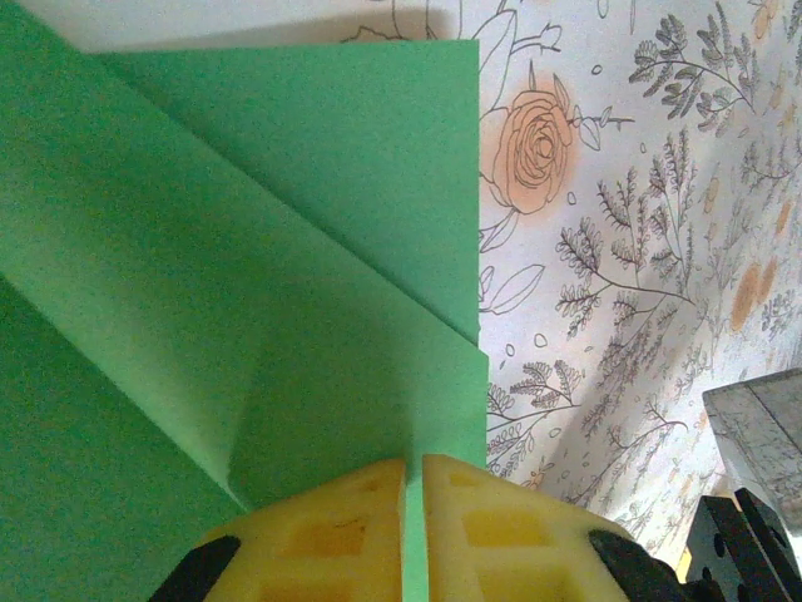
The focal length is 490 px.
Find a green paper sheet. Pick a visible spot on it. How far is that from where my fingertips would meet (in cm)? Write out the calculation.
Where the fingertips would meet: pixel (414, 480), depth ≈ 9.4 cm
Green paper sheet: pixel (280, 360), depth ≈ 6.9 cm
Forward = object depth − fingertip depth = 6.9 − 9.4 = -2.5 cm
Right of the fingertips ≈ -1.9 cm
Down from the fingertips ≈ -2.6 cm
Total distance = √(forward² + right² + down²) = √((-2.5)² + (-1.9)² + (-2.6)²) = 4.1 cm
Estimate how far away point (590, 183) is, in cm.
12.5
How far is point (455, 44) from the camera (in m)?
0.080
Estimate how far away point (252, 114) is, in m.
0.060
